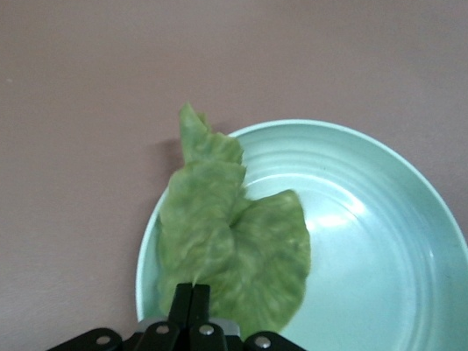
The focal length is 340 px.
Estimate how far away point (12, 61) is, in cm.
24.0
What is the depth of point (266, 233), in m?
0.184
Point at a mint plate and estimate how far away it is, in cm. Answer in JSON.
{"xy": [386, 262], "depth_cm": 21.5}
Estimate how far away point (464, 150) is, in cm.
24.8
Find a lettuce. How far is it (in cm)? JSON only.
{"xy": [229, 235], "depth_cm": 17.1}
